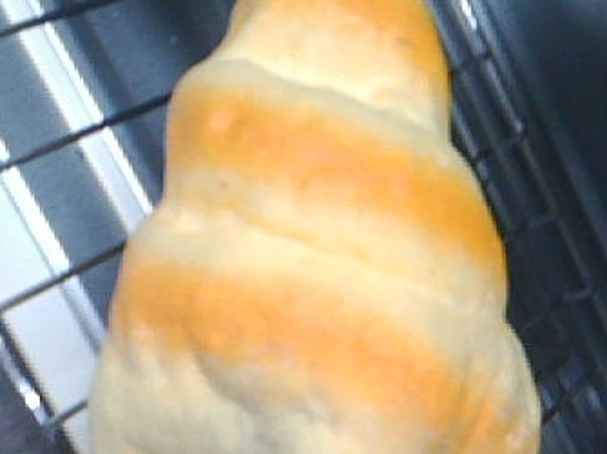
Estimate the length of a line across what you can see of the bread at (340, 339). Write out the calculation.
Actual size: about 5.9 cm
Opposite edges: (93, 393), (503, 304)
Size in pixels = sqrt((503 - 93)^2 + (393 - 304)^2) = 420 px
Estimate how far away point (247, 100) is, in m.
0.118
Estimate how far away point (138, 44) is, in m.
0.236
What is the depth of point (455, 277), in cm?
12.1
